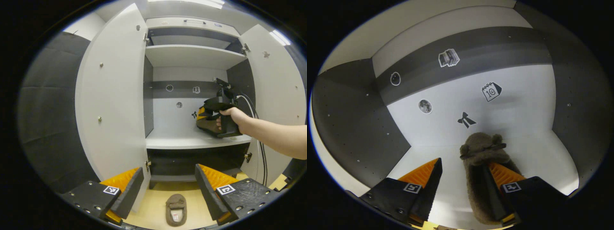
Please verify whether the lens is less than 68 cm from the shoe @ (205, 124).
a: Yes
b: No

a

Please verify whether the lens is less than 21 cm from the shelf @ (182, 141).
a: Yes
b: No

b

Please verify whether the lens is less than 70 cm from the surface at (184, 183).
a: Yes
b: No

a

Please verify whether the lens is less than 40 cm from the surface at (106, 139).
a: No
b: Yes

b

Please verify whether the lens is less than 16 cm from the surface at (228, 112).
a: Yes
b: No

b

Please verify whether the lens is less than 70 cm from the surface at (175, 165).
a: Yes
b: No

a

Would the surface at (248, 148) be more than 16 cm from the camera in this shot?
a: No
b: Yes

b

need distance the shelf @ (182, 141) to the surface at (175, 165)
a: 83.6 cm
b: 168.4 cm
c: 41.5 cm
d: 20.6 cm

d

